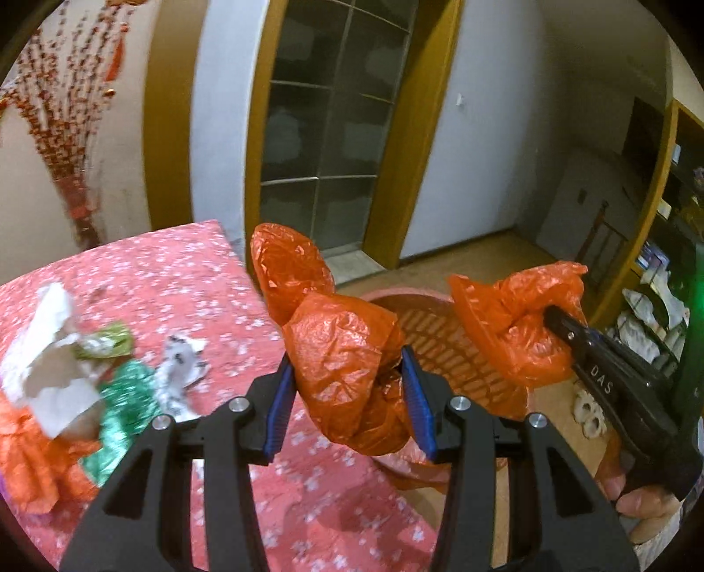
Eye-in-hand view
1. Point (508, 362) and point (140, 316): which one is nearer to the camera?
point (508, 362)
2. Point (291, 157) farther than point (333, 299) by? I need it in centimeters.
109.3
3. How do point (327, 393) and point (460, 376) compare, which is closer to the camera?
point (327, 393)
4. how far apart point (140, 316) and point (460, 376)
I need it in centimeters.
47.7
